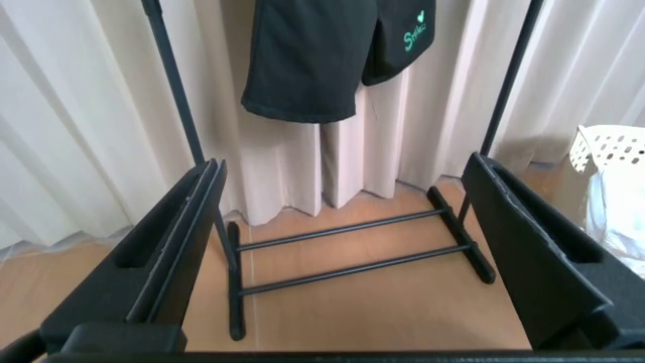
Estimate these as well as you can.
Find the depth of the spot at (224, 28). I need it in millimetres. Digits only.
736
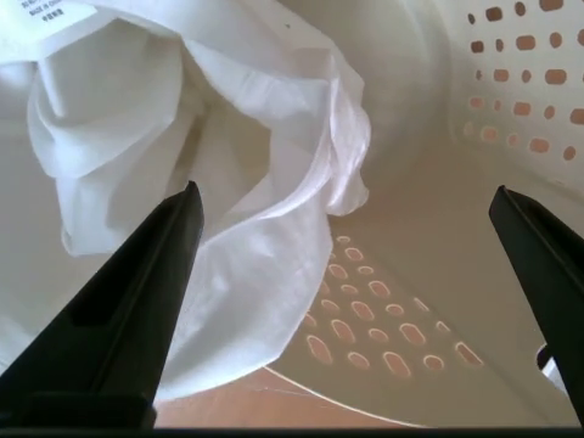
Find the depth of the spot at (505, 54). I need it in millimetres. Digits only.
409
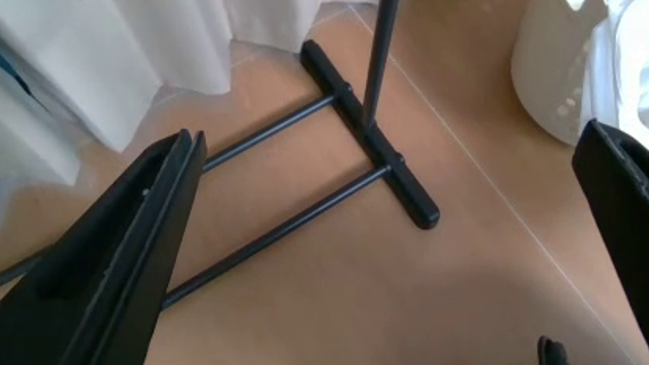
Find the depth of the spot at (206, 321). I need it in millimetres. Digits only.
808
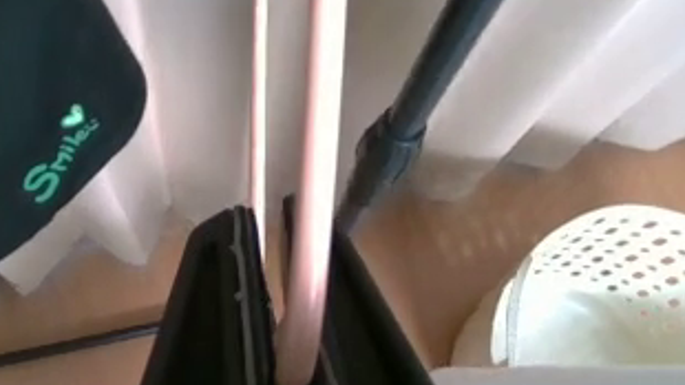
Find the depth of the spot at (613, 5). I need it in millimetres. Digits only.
806
